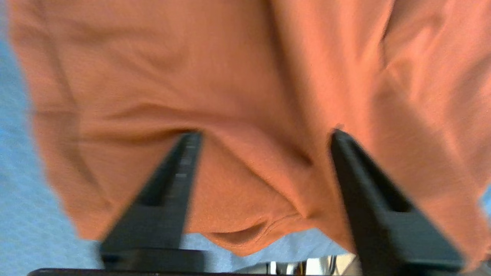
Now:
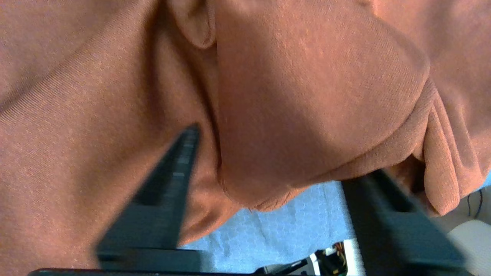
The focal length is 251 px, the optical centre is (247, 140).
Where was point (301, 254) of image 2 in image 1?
[304, 255]
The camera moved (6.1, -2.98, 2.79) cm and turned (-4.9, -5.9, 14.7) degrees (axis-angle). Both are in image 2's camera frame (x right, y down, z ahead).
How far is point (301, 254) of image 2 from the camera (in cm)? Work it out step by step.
Match in image 1: (304, 255)
Lens distortion: small
Without the rotation = (304, 255) rotated by (4.9, 5.9, -14.7) degrees = (354, 212)
Disparity in x = 354 - 301 = 53 px
Pixels from centre = 354 - 247 = 107 px
Depth = (focal length * move right - pixels from centre * move ahead) / disparity = (251 * 6.1 - 107 * 2.79) / 53 = (1531.1 - 298.53) / 53 = 1232.57 / 53 = 23.3 cm
